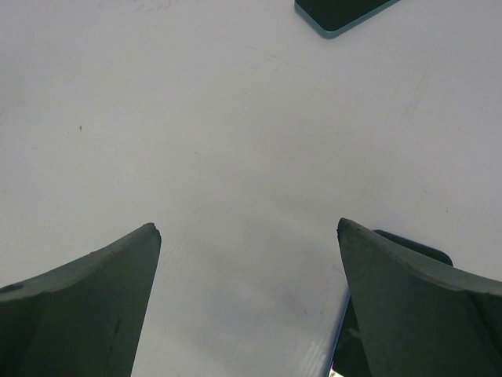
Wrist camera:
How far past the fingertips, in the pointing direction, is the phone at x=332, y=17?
roughly 28.3 centimeters
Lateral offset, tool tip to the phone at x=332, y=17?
right by 9.0 centimeters
